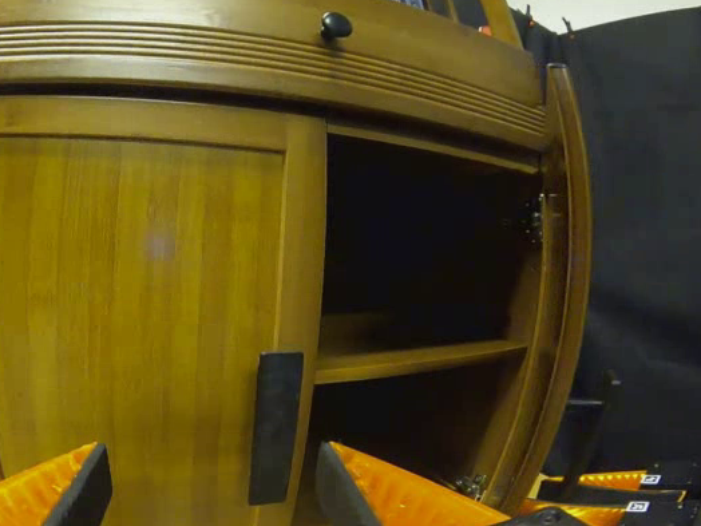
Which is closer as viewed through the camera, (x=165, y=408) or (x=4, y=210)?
(x=4, y=210)

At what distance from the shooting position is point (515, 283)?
483mm

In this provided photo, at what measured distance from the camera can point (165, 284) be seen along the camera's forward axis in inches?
9.86

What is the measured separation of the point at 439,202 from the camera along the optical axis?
631mm

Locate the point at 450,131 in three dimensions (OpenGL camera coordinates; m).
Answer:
(0.098, 0.132, -0.373)

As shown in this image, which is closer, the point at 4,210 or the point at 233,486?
the point at 4,210

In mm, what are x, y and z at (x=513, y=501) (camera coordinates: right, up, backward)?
(227, -316, -422)

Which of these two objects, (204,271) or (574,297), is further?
(574,297)

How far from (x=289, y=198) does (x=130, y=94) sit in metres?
0.138

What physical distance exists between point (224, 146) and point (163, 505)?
0.304 m

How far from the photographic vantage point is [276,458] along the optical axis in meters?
0.260

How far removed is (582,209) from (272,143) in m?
0.317

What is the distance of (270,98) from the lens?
0.942ft

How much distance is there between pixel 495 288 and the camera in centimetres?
51.6

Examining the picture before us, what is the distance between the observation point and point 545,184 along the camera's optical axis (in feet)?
1.442

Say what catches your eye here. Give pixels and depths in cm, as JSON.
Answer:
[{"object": "wooden shelf", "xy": [419, 355], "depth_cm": 39.8}, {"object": "round black knob", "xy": [336, 26], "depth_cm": 29.2}]

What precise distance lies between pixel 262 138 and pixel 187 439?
246 mm

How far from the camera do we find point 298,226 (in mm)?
294
